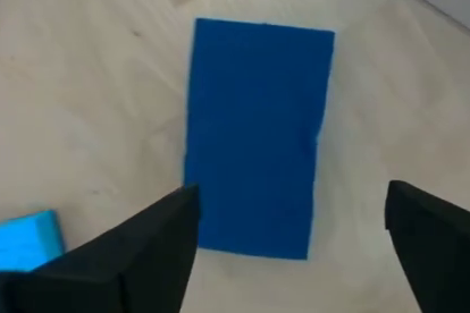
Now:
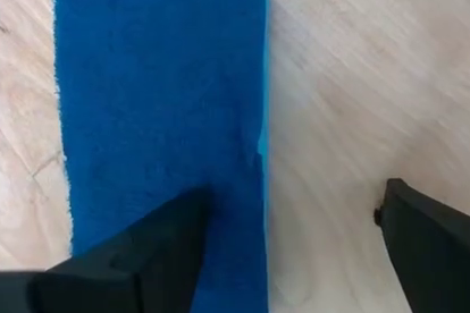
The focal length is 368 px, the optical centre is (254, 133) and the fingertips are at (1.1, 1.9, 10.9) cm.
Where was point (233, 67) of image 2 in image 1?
[305, 87]
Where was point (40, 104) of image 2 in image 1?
[157, 90]
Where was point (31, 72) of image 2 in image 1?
[155, 67]
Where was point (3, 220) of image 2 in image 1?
[119, 168]
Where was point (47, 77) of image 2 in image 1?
[167, 72]
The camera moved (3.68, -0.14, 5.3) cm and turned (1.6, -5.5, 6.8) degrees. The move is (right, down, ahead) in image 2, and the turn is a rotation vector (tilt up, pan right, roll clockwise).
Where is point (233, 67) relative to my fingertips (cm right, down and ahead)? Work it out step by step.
Same point in image 1: (305, 87)
Lens distortion: small
With the camera's turn undone = (305, 87) rotated by (-1.6, 5.5, -6.8) degrees = (336, 89)
Shift in x = 336 - 233 = 103 px
Pixels from centre = 336 - 254 = 82 px
Depth = (focal length * move right - pixels from centre * move ahead) / shift = (368 * 3.68 - 82 * 5.3) / 103 = (1354.24 - 434.6) / 103 = 919.64 / 103 = 8.9 cm
Right of the camera = (x - centre x) * depth / focal length = (233 - 254) * 8.9 / 368 = -0.5 cm
Down from the camera = (y - centre y) * depth / focal length = (67 - 133) * 8.9 / 368 = -1.6 cm
Offset = (right, down, depth) - fingertips = (-0.5, -1.6, 8.9) - (1.1, 1.9, 10.9) = (-1.6, -3.5, -2.0) cm
Between the fingers? no
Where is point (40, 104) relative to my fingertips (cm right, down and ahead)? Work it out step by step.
Same point in image 1: (157, 90)
Lens distortion: small
With the camera's turn undone = (157, 90) rotated by (-1.6, 5.5, -6.8) degrees = (190, 111)
Shift in x = 190 - 40 = 150 px
Pixels from centre = 190 - 254 = -64 px
Depth = (focal length * move right - pixels from centre * move ahead) / shift = (368 * 3.68 - (-64) * 5.3) / 150 = (1354.24 - (-339.2)) / 150 = 1693.44 / 150 = 11.3 cm
Right of the camera = (x - centre x) * depth / focal length = (40 - 254) * 11.3 / 368 = -6.6 cm
Down from the camera = (y - centre y) * depth / focal length = (104 - 133) * 11.3 / 368 = -0.9 cm
Offset = (right, down, depth) - fingertips = (-6.6, -0.9, 11.3) - (1.1, 1.9, 10.9) = (-7.7, -2.8, 0.4) cm
Between the fingers? no
